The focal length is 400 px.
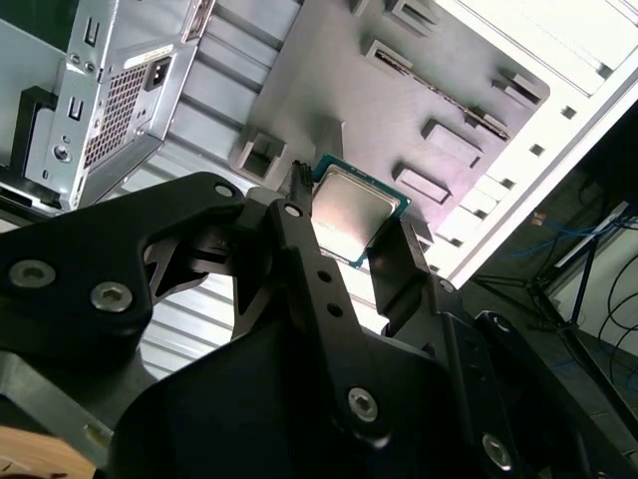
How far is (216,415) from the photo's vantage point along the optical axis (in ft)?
0.20

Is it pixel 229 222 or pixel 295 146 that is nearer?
pixel 229 222

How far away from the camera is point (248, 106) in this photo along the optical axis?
0.35 metres

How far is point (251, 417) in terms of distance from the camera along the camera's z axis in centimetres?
6.3

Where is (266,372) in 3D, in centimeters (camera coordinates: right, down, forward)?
(-0.9, 2.5, 7.1)

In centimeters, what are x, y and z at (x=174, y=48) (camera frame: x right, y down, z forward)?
(-9.7, -12.7, 26.5)

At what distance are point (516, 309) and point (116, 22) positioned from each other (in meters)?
1.61

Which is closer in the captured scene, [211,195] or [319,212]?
[211,195]

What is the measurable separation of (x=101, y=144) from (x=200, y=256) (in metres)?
0.20

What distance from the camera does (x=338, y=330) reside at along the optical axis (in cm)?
7.7

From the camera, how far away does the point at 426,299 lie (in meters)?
0.12

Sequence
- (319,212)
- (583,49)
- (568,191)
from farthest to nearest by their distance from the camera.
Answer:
(568,191)
(583,49)
(319,212)

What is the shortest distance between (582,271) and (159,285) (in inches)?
58.99

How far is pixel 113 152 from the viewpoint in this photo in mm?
293

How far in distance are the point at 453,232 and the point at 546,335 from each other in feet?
4.86

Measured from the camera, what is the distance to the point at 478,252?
43.3cm

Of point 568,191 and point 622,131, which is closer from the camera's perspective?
point 622,131

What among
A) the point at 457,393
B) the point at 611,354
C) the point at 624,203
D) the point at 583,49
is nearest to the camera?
the point at 457,393

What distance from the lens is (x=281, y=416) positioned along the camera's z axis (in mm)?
65

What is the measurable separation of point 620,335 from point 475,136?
1.57 meters

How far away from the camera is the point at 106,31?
16.9 centimetres

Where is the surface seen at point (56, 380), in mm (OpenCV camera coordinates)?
(-41, 22, 61)

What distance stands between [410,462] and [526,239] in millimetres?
1523
